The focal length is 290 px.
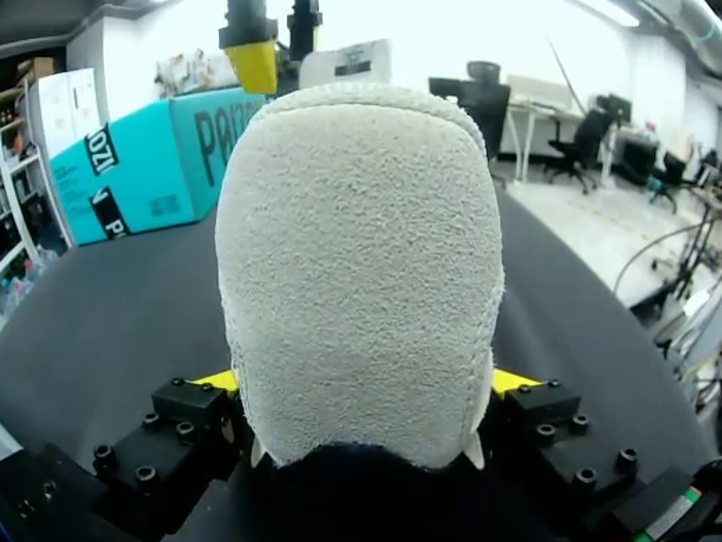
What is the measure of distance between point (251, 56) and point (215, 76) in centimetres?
299.7

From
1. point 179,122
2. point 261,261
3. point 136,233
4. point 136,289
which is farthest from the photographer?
point 136,233

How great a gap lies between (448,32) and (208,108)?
3103 millimetres

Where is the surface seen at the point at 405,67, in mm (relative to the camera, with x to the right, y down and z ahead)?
(437, -2062, 2423)

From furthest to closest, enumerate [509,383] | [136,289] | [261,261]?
[136,289] > [509,383] > [261,261]

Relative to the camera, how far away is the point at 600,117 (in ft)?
5.703

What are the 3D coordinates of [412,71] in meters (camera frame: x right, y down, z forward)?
(0.512, -2.032, 2.450)

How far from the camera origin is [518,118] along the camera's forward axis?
257.8cm

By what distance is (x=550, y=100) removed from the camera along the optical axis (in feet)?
8.458

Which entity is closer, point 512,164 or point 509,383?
point 509,383

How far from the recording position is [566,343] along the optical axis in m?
0.138

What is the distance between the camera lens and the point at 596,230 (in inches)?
67.84

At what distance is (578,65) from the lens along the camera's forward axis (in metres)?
2.201

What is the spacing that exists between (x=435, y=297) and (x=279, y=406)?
0.044 metres

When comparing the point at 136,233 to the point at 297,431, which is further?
the point at 136,233

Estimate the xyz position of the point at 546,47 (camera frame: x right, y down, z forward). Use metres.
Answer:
(2.177, -2.609, 2.153)

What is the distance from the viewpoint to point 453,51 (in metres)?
2.307

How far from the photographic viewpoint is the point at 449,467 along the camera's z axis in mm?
65

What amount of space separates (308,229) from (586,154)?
129.69 inches

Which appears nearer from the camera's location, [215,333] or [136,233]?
[215,333]

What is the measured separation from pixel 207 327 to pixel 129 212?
27.1cm

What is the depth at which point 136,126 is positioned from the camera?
0.236 metres

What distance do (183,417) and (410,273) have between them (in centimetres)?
7.4
